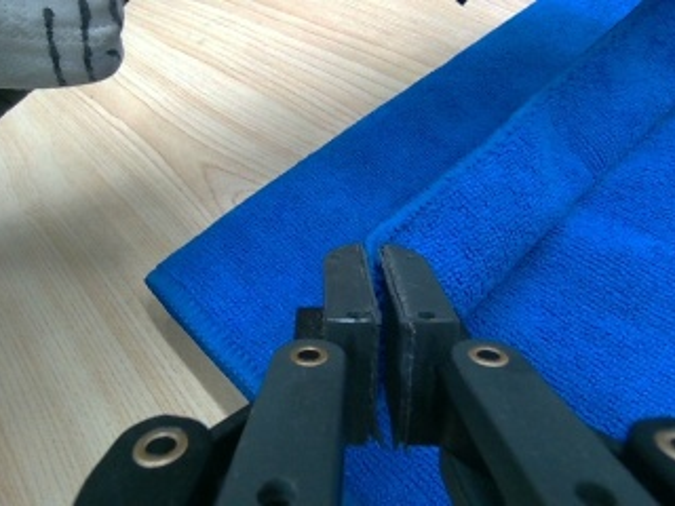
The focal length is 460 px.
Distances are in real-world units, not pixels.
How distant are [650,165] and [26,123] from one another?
327 millimetres

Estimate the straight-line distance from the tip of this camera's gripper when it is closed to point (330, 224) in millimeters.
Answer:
71

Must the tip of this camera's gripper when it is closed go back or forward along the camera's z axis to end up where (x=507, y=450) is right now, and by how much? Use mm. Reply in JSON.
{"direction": "back", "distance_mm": 60}

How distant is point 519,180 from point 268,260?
9.2cm

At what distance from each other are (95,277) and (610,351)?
185 mm

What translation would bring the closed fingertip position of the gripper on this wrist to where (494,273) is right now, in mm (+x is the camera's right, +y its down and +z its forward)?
(37, -1, 17)

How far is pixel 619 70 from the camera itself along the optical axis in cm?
18.5

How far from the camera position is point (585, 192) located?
172 millimetres

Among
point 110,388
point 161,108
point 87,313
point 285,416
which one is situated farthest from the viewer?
point 161,108

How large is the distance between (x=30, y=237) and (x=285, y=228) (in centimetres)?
12.4

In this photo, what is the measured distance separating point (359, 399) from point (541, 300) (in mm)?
88

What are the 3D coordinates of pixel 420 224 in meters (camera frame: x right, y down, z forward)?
(0.023, -0.008, 0.127)

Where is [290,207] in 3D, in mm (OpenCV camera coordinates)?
(-20, -19, 188)

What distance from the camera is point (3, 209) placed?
0.730 ft

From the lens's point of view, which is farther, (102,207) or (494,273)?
(102,207)

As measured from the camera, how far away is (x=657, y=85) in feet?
0.62

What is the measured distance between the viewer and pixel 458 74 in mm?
238

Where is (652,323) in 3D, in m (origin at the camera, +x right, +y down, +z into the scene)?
(0.087, 0.019, 0.127)

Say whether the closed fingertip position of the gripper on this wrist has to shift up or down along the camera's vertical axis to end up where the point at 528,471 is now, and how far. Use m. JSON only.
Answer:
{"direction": "down", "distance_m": 0.017}

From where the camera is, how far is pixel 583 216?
168 mm

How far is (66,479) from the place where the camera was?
0.14 m

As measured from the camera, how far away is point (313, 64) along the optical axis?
0.886 feet

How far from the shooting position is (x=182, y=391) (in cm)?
15.2

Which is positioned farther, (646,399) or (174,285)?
(174,285)

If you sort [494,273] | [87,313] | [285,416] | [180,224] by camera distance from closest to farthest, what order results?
[285,416] → [494,273] → [87,313] → [180,224]

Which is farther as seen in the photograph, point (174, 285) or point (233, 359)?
point (174, 285)

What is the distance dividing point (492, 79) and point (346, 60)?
85mm
